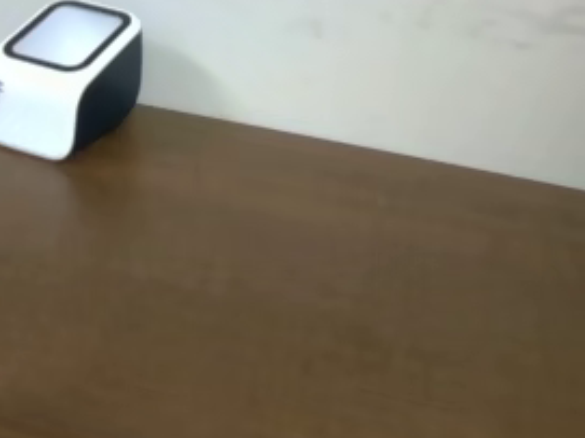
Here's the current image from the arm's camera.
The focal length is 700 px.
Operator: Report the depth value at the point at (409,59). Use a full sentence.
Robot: The depth of the point at (409,59) is 23.3 inches.
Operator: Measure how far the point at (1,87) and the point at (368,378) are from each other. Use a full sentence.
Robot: distance from the point at (1,87) to the point at (368,378) is roughly 13.6 inches
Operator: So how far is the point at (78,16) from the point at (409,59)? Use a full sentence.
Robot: The point at (409,59) lies at a distance from the point at (78,16) of about 10.8 inches.
